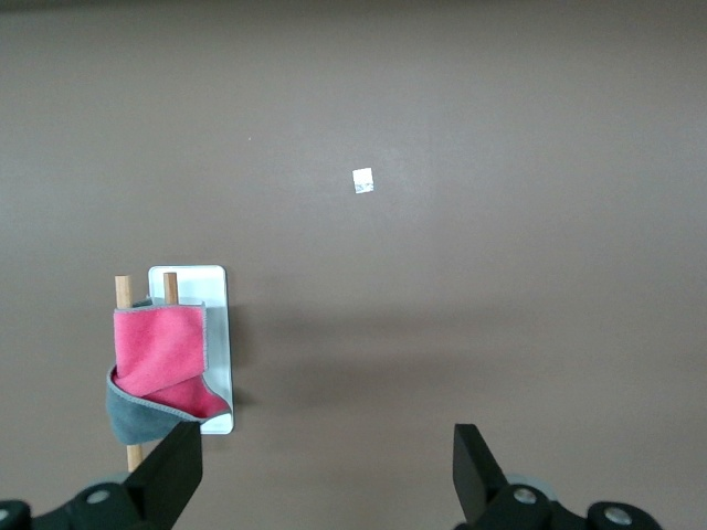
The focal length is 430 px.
[request] Find the cloth. Give the pixel, then the depth in centimeters. Not visible? Then just say "None".
[reply] (x=160, y=353), 47 cm
[request] How far is the point at (x=310, y=287) to the point at (x=305, y=77) in centimeters? No need to be exact. Just the number.
[reply] 28
[request] Does the photo show a small white tag? Yes or no?
[reply] Yes
